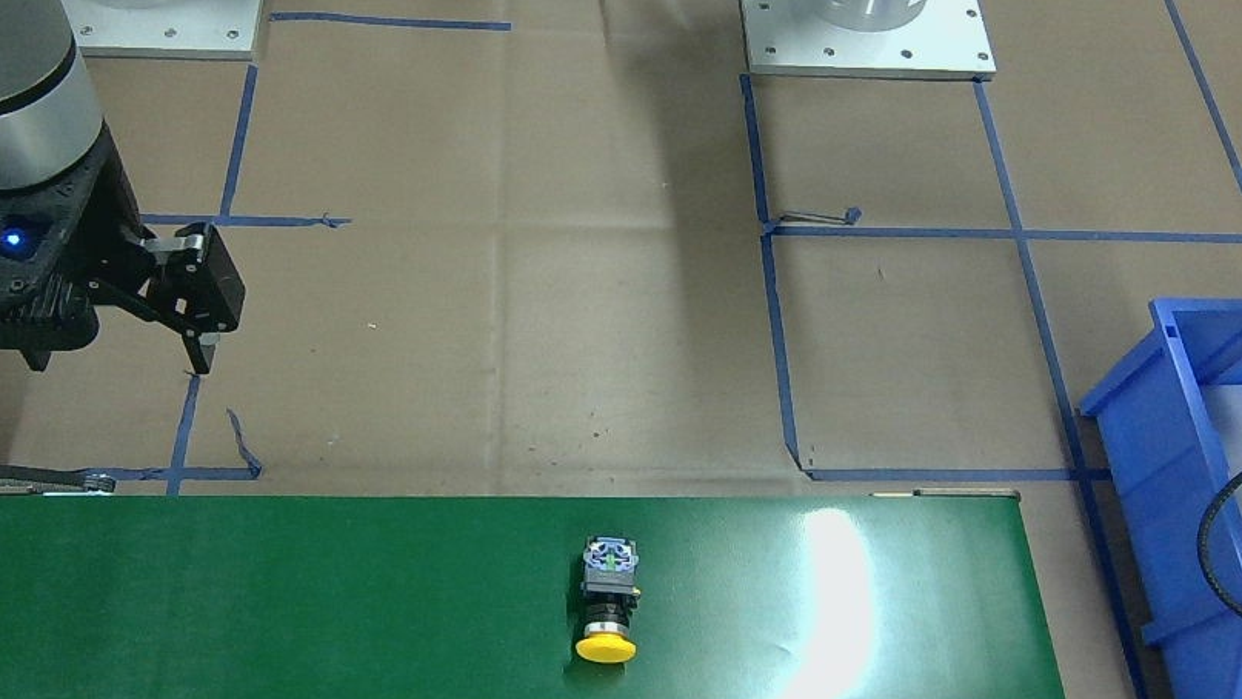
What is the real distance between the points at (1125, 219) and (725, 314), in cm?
40.1
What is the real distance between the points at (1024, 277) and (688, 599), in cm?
46.4
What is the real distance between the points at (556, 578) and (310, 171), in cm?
46.4
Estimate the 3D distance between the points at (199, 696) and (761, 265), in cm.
57.3
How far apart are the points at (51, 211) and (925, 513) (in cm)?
60.5
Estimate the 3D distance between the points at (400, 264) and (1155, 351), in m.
0.610
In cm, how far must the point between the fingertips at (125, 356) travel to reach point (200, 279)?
10.8
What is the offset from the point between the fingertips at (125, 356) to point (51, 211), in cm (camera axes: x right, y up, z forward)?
3.4, 6.8, -15.3
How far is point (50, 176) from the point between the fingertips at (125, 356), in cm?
17.5
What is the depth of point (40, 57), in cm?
42.8
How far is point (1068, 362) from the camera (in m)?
0.935
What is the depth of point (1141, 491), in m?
0.840
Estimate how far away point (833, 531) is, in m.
0.770
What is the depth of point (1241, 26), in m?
1.152
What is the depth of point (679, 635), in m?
0.735
